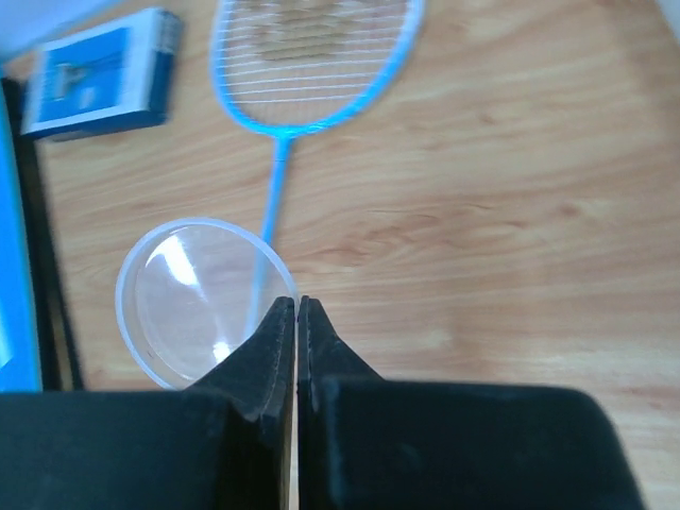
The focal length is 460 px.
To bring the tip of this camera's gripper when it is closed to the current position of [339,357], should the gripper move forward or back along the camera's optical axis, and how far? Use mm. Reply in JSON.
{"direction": "back", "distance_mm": 55}

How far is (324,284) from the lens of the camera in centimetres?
35.6

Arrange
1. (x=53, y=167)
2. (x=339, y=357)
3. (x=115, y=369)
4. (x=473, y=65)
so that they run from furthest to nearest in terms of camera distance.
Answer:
(x=53, y=167) > (x=115, y=369) > (x=473, y=65) > (x=339, y=357)

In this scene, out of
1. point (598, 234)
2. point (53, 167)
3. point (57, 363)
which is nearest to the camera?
point (598, 234)

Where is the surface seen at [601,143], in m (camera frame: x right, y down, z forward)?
(0.163, -0.070, 0.300)

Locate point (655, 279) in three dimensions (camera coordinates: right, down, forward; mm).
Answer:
(180, 14, 279)

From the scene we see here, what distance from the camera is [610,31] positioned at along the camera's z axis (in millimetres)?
309

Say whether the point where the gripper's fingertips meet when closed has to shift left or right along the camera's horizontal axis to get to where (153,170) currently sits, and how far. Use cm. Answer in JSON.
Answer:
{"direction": "left", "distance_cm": 17.0}

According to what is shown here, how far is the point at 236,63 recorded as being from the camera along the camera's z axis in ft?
1.375

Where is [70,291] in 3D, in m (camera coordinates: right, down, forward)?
(-0.292, 0.040, 0.466)

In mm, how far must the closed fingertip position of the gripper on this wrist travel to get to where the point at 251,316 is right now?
12

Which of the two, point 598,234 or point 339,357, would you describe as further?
point 598,234

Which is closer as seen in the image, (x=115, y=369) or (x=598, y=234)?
(x=598, y=234)

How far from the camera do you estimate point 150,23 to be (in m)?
0.434

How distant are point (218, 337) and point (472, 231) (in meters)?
0.217

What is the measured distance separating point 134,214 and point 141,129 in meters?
0.093

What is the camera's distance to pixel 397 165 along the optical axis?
34.9 cm

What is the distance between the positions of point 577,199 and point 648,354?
9.8 cm

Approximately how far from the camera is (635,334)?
0.278 m

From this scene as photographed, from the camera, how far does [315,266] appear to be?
362 mm

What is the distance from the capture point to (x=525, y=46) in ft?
1.073

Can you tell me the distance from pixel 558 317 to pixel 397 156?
15.5 centimetres

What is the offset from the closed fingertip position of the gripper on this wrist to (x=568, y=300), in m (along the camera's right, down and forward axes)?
(0.160, 0.011, 0.145)

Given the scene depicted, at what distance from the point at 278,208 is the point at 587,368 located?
24.5cm

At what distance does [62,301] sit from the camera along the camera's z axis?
1.537 feet

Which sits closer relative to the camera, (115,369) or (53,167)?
(115,369)

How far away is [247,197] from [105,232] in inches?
7.05
